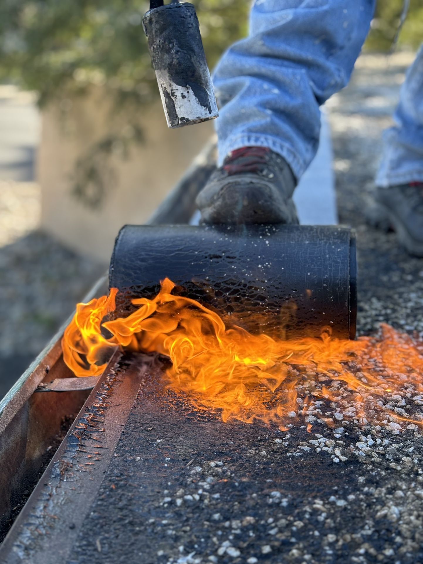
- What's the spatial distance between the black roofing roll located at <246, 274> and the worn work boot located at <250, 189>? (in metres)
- 0.13 m
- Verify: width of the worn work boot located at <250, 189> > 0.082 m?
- Yes
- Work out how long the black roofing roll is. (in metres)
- 0.34 m
